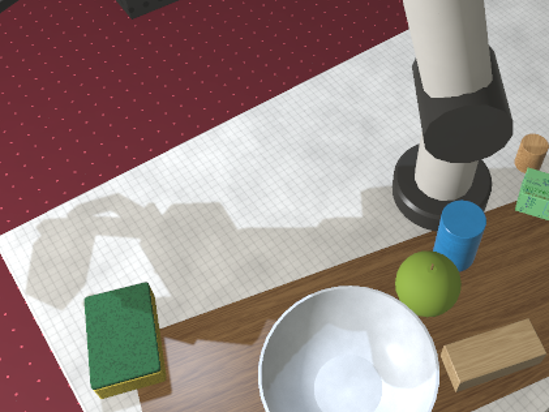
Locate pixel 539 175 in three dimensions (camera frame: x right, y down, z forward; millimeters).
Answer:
(337, -38, 809)

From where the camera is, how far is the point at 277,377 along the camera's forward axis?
705mm

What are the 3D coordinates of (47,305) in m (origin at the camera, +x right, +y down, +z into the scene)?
(-0.253, 0.112, 0.810)

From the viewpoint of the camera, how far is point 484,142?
0.684 meters

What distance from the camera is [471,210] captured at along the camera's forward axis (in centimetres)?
74.0

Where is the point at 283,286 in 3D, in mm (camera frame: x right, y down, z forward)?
(12, 94, 797)

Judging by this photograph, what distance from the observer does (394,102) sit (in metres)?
0.948

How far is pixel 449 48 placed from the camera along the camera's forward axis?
0.595m

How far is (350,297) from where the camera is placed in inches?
28.66

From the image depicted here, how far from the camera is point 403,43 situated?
1.015m

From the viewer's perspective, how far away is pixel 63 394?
5.230 ft

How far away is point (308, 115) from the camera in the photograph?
944 millimetres

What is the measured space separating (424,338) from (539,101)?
447 mm
